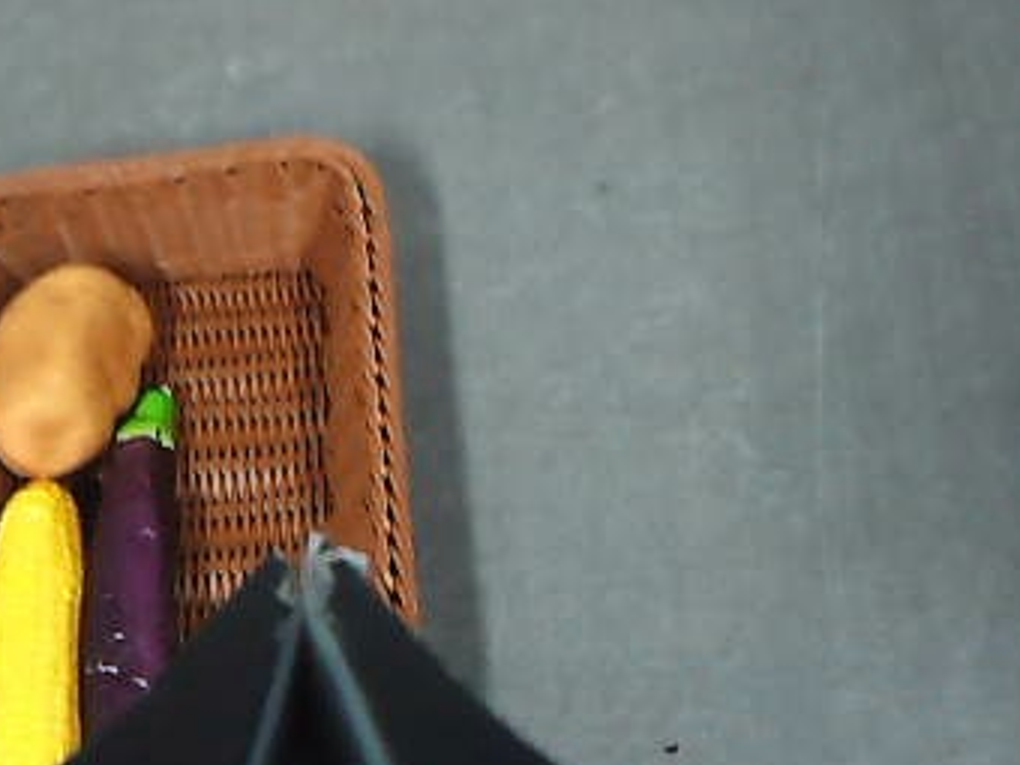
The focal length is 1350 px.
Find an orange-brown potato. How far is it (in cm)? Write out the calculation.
Pixel: (64, 367)
Edge pixels: (11, 468), (109, 272)
Size in the image = sqrt((109 - 11)^2 + (468 - 272)^2) = 219 px
Actual size ≈ 8.8 cm
Distance = focal length * actual size / size in the image = 1350 * 8.8 / 219 = 54.2 cm
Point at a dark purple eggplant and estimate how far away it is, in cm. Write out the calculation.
Pixel: (130, 565)
Edge pixels: (88, 561), (175, 561)
Size in the image = 175 - 88 = 87 px
Actual size ≈ 3.3 cm
Distance = focal length * actual size / size in the image = 1350 * 3.3 / 87 = 51.2 cm
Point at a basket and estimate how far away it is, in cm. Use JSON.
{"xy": [247, 406], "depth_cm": 57.2}
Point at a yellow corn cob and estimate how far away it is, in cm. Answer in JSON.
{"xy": [28, 649], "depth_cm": 49.1}
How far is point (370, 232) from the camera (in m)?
0.543
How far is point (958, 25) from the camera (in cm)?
62.6
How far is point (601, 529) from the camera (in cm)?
54.1
